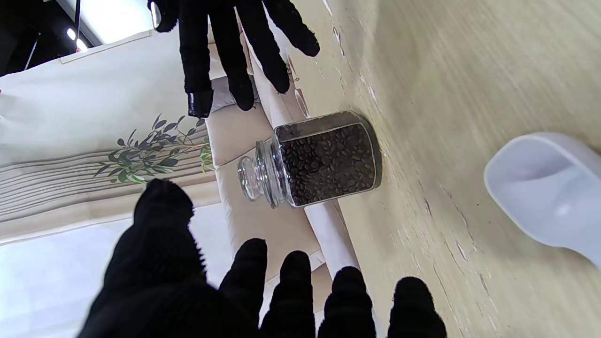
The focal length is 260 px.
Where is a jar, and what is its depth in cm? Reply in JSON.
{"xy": [323, 159], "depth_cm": 31.0}
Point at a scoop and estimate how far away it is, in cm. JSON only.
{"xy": [549, 188], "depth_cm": 10.7}
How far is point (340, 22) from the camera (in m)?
0.341
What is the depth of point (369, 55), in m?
0.280
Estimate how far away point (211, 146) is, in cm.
81.3
